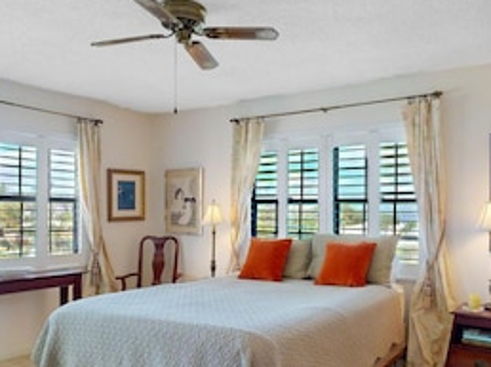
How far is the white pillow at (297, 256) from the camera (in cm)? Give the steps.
Endpoints: (303, 238), (294, 279)
True span ≈ 36.5 cm
Apparent span = √((303 − 294)² + (279 − 238)²) = 42 px
Focal length ≈ 460 px
Depth = focal length × true span / apparent span = 460 × 36.5 / 42 = 399.8 cm
